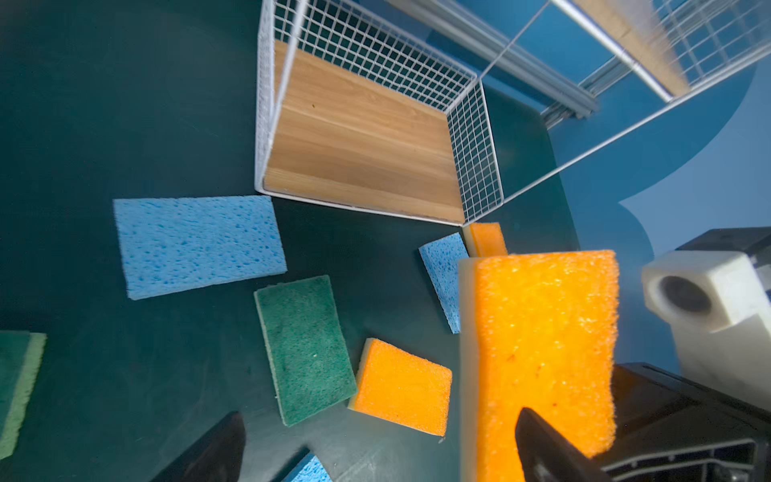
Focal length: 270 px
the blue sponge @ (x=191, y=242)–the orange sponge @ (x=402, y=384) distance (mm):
236
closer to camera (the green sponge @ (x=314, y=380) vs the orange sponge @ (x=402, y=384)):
green sponge
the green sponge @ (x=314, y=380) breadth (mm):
68
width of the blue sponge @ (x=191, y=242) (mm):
73
